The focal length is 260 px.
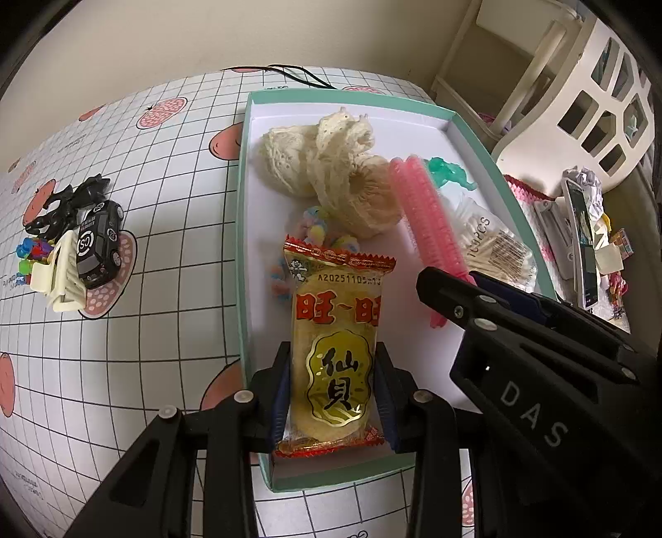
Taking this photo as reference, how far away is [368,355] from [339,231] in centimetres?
7.0

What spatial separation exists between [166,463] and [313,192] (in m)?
0.160

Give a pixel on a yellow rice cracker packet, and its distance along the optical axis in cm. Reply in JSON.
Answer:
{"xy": [336, 352], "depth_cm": 10.2}

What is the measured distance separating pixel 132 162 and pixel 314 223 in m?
0.204

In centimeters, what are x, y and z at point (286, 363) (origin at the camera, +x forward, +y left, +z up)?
(10.0, 1.8, -3.2)

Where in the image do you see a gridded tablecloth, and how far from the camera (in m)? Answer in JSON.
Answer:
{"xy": [174, 232], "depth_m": 0.150}

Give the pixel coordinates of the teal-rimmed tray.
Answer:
(244,215)

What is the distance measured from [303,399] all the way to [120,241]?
0.170 metres

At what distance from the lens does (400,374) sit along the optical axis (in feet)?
0.301

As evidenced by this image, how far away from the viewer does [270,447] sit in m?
0.064

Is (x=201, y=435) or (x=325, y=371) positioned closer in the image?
(x=201, y=435)

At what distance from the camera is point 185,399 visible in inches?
4.51

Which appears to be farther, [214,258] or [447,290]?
[214,258]

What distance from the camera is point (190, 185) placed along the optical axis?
0.166m

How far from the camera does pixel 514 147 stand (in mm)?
204

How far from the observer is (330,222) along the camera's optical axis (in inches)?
5.45

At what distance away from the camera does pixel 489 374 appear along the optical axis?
0.046m

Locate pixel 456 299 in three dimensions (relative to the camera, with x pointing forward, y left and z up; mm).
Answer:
(93, -51, -6)

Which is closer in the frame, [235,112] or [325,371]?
[325,371]

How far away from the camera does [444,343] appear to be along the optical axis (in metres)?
0.149
